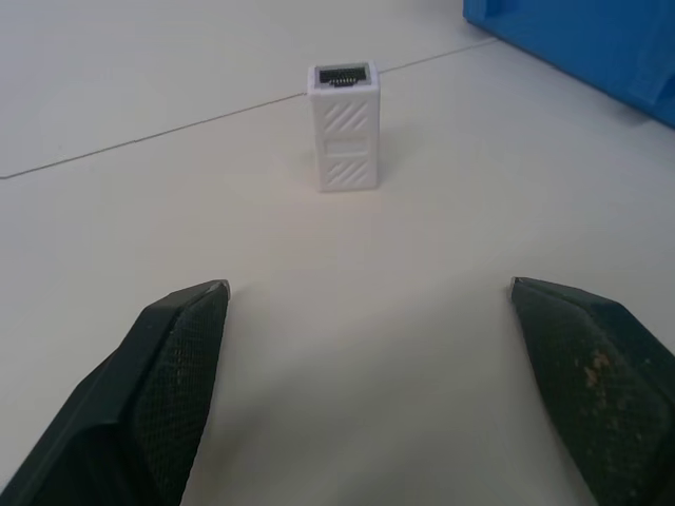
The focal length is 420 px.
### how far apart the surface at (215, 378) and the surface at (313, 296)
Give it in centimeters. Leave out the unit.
3.2

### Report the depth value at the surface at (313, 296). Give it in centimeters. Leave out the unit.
11.0

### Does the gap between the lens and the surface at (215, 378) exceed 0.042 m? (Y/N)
Y

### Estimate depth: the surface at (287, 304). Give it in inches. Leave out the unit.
4.3

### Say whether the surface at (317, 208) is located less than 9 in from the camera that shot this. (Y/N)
Y

